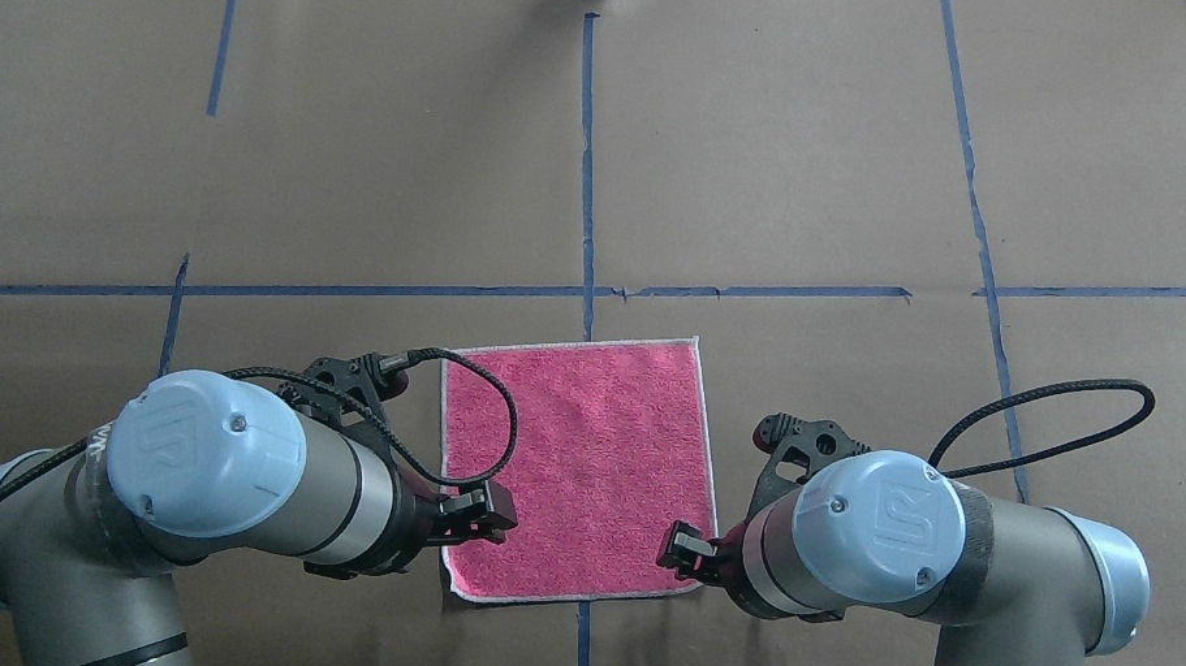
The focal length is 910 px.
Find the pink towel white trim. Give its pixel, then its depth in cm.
(611, 450), 83.7 cm
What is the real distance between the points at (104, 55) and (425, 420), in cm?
56.2
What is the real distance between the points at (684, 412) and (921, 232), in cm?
31.9
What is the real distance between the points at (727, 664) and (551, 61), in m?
0.66
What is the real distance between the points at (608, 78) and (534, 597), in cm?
55.9
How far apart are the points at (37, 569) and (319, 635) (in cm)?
36.3
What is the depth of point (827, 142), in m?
0.97
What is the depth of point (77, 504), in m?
0.44
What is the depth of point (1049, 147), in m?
0.97
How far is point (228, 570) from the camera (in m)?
0.80
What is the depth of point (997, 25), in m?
1.02
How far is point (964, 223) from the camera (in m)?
0.93
